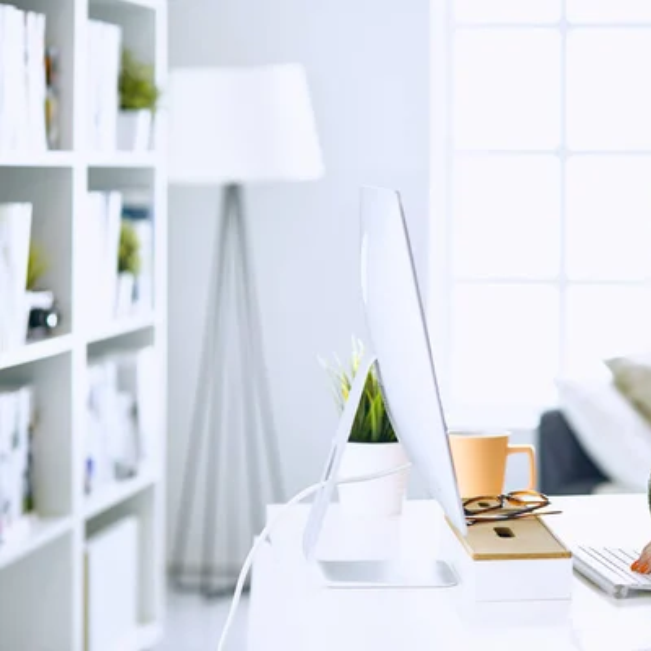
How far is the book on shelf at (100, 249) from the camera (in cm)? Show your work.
Edge pixels: (103, 191), (98, 322)
True span: about 34.5 cm
Apparent span = sqrt((103 - 98)^2 + (322 - 191)^2) = 131 px
Focal length: about 1280 px
Depth = focal length * true span / apparent span = 1280 * 34.5 / 131 = 337.1 cm
